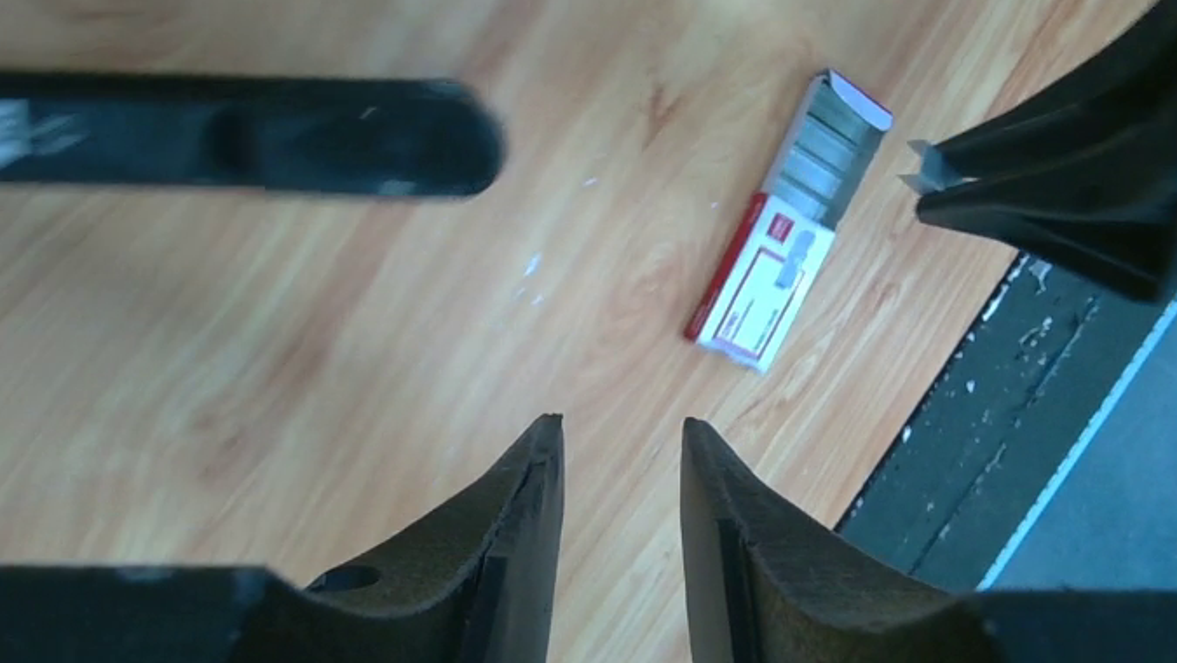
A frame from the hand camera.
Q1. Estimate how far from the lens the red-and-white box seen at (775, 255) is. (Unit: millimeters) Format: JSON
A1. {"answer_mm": 311}

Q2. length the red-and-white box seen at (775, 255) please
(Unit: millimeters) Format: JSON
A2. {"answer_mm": 120}

